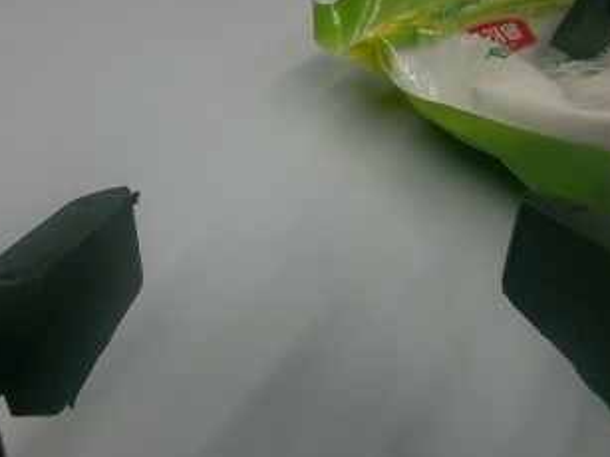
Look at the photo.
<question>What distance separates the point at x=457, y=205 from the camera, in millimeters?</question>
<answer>Approximately 172mm</answer>
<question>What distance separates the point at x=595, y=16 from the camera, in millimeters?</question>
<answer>Approximately 167mm</answer>
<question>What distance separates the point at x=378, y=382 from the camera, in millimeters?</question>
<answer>Approximately 132mm</answer>
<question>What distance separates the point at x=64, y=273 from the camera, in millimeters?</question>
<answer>Approximately 70mm</answer>
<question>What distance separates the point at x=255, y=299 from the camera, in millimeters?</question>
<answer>Approximately 151mm</answer>
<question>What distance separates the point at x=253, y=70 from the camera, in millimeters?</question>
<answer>Approximately 238mm</answer>
